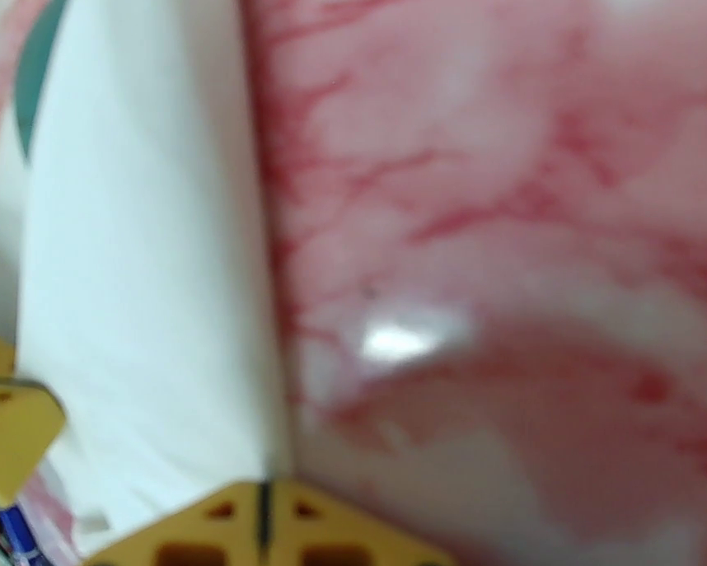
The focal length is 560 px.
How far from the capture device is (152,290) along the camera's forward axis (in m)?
0.089

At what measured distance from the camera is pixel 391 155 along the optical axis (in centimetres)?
6.4

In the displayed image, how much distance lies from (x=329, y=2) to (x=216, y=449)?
0.254 ft

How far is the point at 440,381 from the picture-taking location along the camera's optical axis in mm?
69

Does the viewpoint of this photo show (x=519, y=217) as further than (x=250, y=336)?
No

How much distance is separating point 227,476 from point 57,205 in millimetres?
62

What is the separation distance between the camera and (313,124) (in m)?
0.070

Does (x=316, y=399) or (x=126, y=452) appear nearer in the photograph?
(x=316, y=399)

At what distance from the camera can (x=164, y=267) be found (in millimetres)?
85

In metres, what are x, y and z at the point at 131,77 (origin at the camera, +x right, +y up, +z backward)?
(-0.033, 0.031, -0.074)

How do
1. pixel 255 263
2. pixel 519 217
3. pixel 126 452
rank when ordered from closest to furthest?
pixel 519 217, pixel 255 263, pixel 126 452

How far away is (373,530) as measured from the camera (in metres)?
0.074

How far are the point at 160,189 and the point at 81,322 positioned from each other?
0.154 ft

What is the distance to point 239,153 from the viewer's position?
0.241 ft

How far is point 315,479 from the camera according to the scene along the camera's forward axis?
0.292ft

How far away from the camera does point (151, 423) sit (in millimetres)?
107

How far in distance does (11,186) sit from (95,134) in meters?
0.076

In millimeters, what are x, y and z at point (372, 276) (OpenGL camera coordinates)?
(2, 1, -71)

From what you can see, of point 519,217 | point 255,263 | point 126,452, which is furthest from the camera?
point 126,452

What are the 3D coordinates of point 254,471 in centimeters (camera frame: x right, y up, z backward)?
(-1.6, -3.3, -9.2)

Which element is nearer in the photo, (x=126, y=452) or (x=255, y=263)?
(x=255, y=263)

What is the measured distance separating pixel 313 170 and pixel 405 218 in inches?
0.59

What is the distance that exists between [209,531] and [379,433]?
0.028 metres
